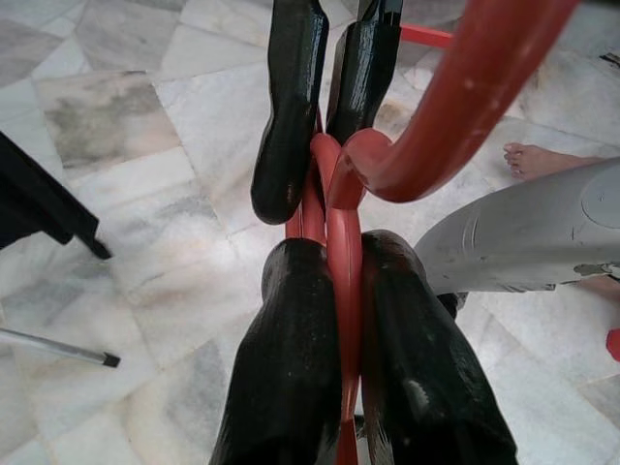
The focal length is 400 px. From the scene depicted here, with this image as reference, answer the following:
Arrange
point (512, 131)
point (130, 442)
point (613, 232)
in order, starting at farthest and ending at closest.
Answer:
1. point (512, 131)
2. point (130, 442)
3. point (613, 232)

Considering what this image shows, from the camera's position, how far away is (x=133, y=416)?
82.5 cm

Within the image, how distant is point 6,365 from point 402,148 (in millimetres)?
1103

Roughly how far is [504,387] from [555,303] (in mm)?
222

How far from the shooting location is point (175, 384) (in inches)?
33.01

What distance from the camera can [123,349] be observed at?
866 millimetres

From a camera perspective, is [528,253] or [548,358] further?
[548,358]

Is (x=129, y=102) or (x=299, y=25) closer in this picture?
(x=299, y=25)

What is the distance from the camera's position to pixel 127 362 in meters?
0.857

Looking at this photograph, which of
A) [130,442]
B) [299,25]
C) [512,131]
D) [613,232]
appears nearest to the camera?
[299,25]

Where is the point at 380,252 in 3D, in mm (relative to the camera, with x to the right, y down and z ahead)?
(14, 3, 79)

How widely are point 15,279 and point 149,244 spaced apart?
32.7 centimetres

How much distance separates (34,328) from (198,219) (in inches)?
17.38

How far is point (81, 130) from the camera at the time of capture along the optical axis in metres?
1.031

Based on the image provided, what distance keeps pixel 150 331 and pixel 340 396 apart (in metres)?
0.912

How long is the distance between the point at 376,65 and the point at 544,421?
90.3cm

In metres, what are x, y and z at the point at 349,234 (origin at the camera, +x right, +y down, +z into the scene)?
(0.008, -0.001, 0.079)

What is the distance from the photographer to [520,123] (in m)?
0.997

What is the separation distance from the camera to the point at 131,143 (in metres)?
1.013

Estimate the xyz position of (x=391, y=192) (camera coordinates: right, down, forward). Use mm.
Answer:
(13, -8, 66)

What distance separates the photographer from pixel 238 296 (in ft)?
2.903

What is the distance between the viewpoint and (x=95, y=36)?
1124mm
